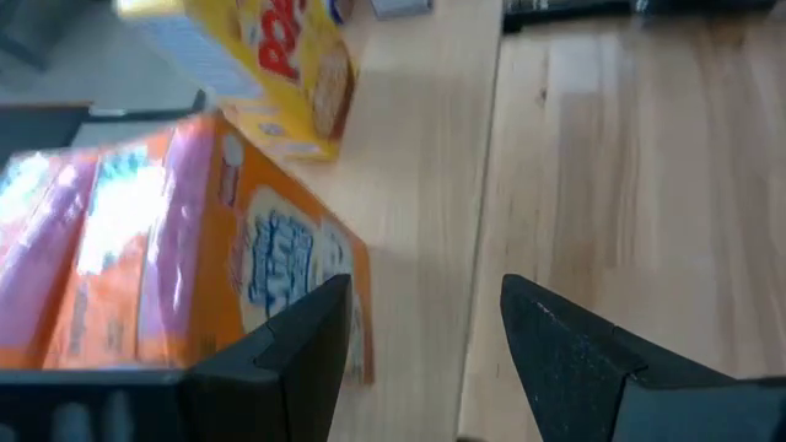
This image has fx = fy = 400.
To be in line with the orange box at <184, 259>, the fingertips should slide 6.2 centimetres left.
